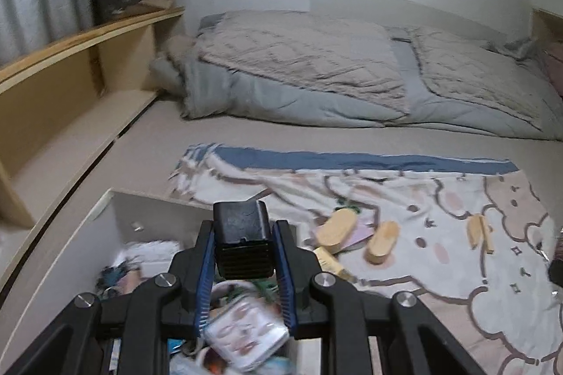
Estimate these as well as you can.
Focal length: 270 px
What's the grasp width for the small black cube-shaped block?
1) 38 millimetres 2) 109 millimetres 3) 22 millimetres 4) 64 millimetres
3
